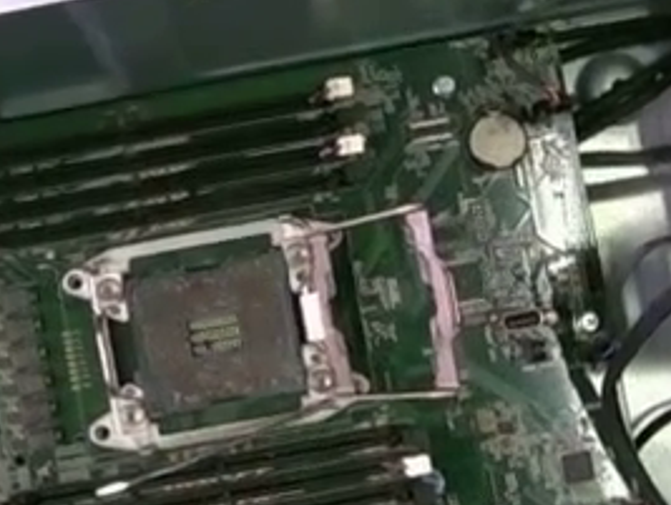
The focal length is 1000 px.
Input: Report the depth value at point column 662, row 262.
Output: 39.1 cm
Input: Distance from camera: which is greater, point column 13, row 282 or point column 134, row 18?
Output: point column 13, row 282
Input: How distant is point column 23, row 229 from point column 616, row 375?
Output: 21.5 cm
